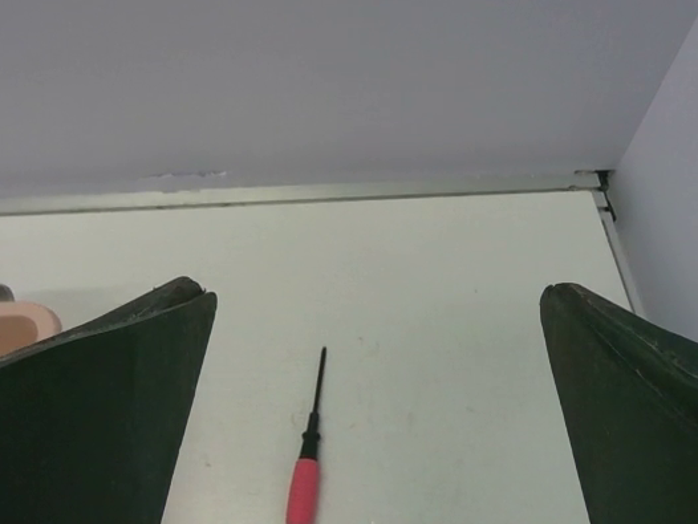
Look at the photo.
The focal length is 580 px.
How far left/right must the TCP travel to sit in line with the screwdriver seen at (305, 471)? Answer: Left 6.2 cm
What forward distance along the approach axis separates the fingertips from the screwdriver seen at (305, 471)? Answer: Roughly 6.1 cm
